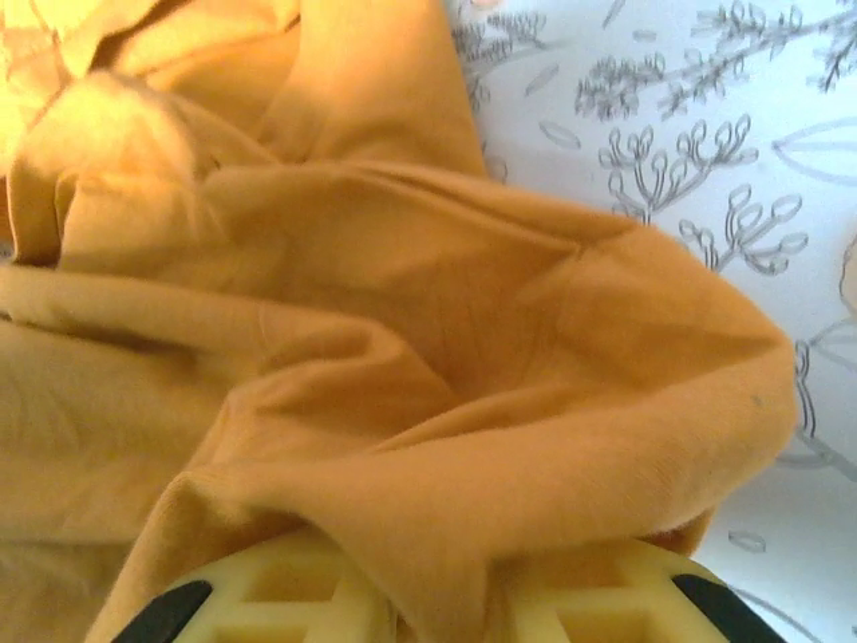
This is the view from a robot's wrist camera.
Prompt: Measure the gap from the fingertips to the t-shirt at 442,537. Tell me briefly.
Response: From the fingertips, the distance to the t-shirt at 442,537 comes to 2.9 centimetres.

